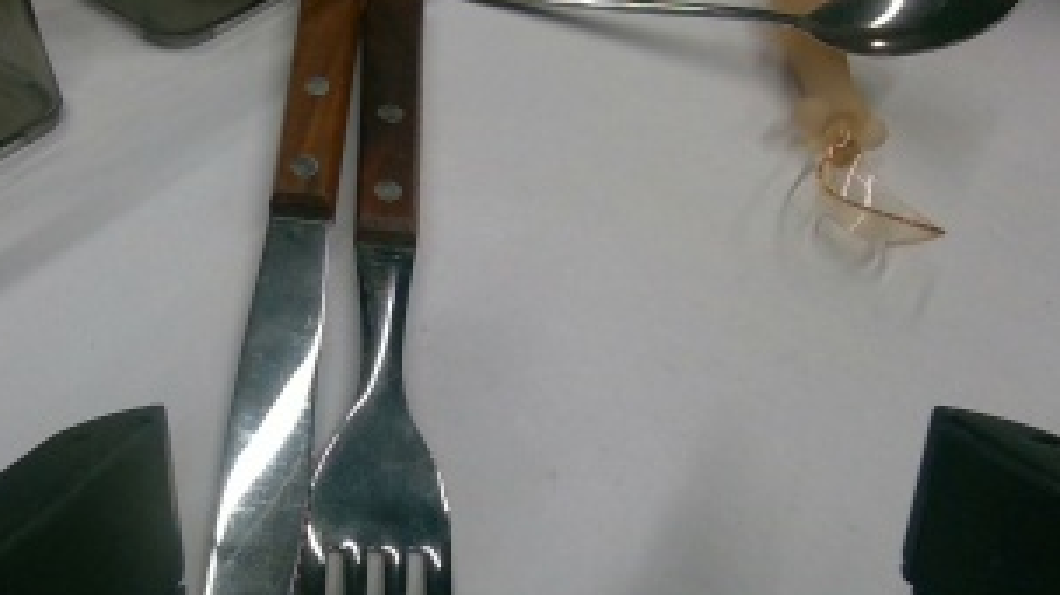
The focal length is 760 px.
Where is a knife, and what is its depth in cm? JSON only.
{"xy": [267, 428], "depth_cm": 13.2}
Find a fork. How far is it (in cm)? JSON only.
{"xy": [376, 512], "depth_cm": 12.7}
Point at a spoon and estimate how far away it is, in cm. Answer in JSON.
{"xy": [911, 12], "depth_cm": 19.8}
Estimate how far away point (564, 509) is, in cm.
13.6
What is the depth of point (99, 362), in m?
0.140
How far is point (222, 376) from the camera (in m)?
0.142
